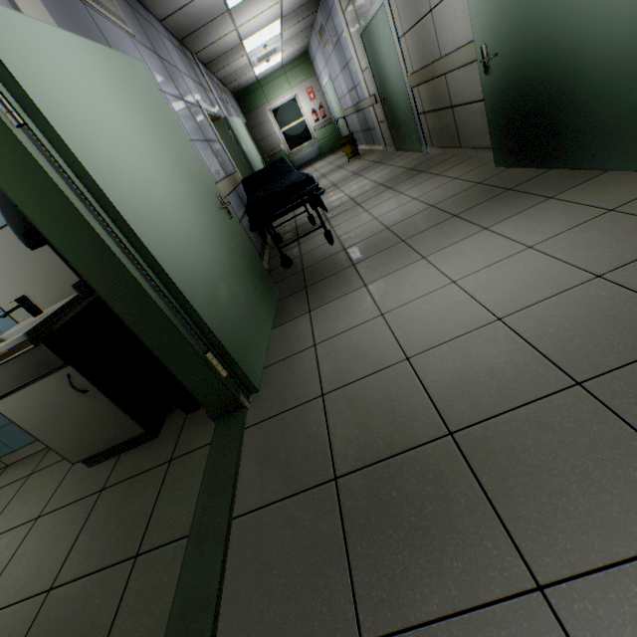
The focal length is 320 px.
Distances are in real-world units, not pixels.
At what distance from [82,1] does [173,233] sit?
7.05ft

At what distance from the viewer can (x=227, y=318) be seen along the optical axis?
1.97m

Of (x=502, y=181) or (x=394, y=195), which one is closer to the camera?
(x=502, y=181)

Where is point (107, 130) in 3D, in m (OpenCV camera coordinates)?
(-1.04, -0.93, 1.58)

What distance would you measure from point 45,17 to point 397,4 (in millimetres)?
4338

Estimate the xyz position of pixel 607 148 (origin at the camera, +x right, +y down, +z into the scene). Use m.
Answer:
(1.98, -1.16, 2.18)

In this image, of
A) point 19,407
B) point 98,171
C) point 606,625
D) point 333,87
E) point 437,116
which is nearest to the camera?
point 606,625

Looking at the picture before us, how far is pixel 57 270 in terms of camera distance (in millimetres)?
2064

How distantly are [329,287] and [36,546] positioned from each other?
254 cm

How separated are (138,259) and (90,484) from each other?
1.59 metres

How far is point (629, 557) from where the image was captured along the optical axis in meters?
0.79

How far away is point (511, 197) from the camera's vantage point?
8.74 feet

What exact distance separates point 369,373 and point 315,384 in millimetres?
336

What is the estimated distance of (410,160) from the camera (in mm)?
5469

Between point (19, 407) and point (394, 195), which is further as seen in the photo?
point (394, 195)

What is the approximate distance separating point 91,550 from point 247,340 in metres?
1.32

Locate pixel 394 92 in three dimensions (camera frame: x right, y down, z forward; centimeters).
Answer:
(132, -392, 551)

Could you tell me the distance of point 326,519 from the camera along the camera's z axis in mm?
1203

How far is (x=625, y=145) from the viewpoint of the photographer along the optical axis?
2070 mm

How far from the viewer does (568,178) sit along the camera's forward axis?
2482 mm

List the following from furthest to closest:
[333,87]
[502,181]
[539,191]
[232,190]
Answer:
[333,87] → [232,190] → [502,181] → [539,191]

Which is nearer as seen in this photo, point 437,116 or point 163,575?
point 163,575

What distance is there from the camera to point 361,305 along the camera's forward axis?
234 centimetres
